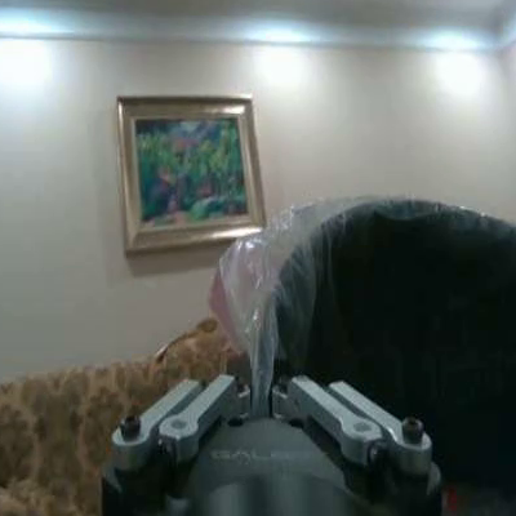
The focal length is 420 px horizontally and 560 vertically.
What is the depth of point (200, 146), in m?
2.371
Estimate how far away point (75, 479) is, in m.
1.562
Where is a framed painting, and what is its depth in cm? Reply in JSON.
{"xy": [192, 169], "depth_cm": 233.7}
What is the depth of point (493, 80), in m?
3.132
